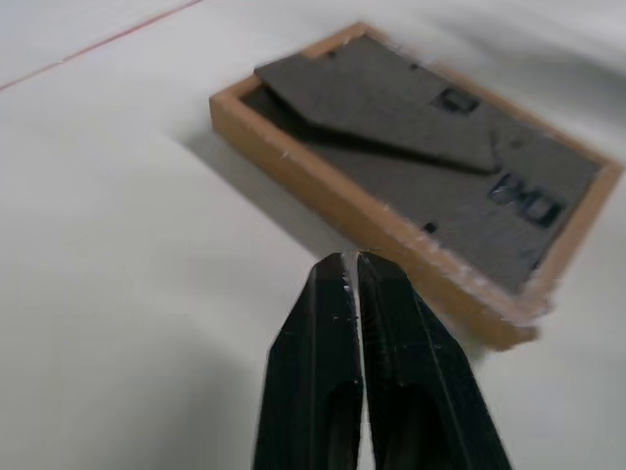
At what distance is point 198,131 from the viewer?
205mm

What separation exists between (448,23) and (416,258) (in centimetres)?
24.3

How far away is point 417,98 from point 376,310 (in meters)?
0.161

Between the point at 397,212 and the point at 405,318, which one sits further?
the point at 397,212

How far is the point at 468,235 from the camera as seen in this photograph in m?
0.153

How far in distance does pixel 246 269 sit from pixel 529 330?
0.354 feet

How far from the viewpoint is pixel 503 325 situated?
136mm

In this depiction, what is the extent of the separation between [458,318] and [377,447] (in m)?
0.092

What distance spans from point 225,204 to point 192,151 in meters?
0.039

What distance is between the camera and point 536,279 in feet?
0.474

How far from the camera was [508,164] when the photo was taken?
18.1cm

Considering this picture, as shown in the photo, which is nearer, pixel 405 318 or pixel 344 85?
pixel 405 318

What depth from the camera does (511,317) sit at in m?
0.134

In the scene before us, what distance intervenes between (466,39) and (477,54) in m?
0.019

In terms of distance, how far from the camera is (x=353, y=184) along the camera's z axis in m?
0.160

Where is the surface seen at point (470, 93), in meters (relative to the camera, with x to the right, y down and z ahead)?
(0.086, -0.078, 0.209)

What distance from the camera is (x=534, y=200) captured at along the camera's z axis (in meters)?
0.170

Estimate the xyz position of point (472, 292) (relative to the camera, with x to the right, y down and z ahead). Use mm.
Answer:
(57, 20, 138)

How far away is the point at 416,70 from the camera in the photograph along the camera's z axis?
217 millimetres

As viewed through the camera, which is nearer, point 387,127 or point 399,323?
point 399,323

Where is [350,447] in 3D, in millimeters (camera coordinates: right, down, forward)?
(6, 34, 62)
